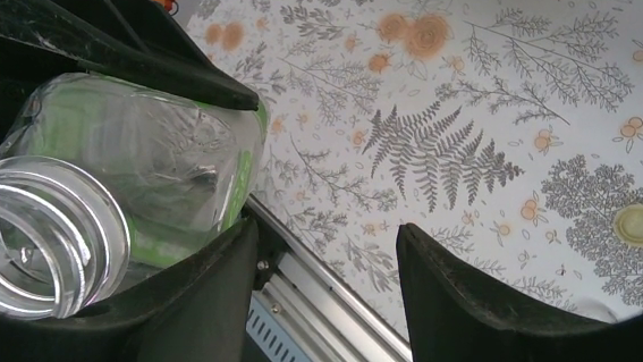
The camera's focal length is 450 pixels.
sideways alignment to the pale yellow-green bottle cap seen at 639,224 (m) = right by 0.23
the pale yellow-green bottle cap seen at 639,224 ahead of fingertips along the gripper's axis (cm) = 10
